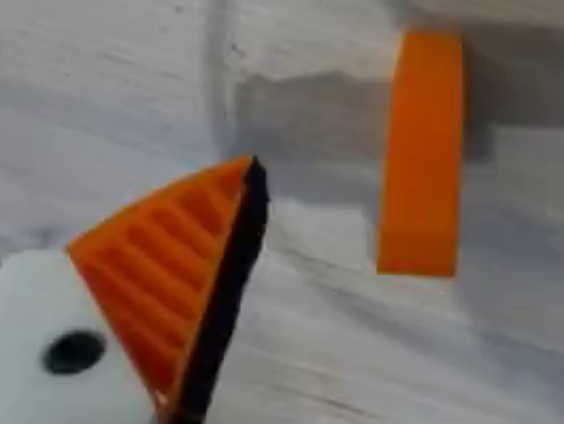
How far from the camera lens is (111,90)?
0.280 m

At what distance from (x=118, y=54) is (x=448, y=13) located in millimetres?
112

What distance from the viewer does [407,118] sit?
0.660 ft

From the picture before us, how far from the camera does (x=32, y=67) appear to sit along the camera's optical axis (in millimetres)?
282

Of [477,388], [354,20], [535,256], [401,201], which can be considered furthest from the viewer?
[477,388]

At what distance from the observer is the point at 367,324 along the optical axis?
0.302 meters

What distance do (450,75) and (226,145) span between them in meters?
0.095

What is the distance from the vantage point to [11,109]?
0.955 feet

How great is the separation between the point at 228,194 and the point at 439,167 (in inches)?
2.04

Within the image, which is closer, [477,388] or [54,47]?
[54,47]

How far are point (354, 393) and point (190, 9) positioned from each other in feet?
0.530

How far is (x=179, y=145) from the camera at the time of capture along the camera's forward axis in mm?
285

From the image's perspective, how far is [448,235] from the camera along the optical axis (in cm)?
18.5

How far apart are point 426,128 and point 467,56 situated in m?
0.064

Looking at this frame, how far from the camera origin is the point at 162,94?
0.277m

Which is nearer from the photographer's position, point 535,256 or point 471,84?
point 471,84

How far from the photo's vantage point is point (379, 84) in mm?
260

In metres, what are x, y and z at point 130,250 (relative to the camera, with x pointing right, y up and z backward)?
(-0.032, -0.008, -0.181)

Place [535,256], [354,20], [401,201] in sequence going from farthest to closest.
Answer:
[535,256] → [354,20] → [401,201]

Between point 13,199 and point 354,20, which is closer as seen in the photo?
point 354,20

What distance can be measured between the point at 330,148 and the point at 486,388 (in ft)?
0.383

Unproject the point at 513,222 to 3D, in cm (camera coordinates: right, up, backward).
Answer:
(8.3, -0.4, -27.2)

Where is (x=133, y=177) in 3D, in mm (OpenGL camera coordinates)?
(-52, 13, -294)
